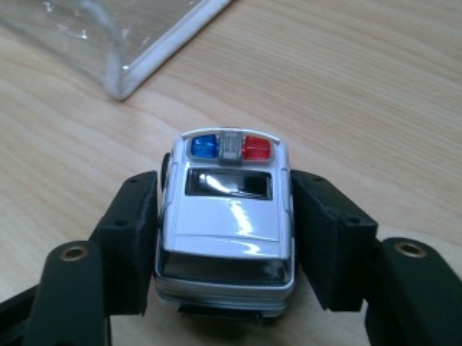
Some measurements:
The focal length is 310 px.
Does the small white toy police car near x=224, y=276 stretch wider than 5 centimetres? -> No
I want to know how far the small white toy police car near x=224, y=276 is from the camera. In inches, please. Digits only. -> 2.9
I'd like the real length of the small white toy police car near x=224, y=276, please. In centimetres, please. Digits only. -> 4.9
